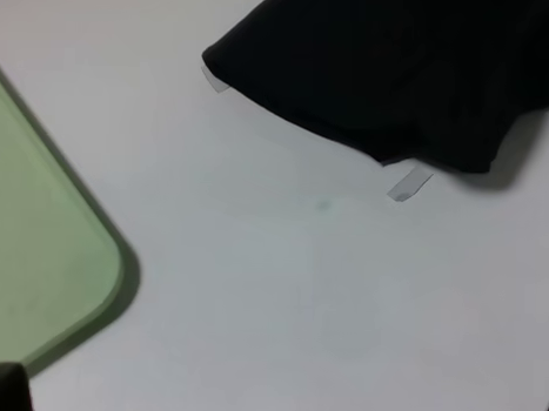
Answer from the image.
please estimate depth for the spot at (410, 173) 0.430 m.
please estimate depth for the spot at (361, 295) 0.393 m.
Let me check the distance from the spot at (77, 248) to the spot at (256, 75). 0.157 m.
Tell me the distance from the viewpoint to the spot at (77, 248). 0.439 m.
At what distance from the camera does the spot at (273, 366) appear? 0.379 m.
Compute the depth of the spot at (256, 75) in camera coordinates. 0.466 m.
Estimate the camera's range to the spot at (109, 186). 0.465 m.
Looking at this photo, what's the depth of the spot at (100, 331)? 0.409 m.
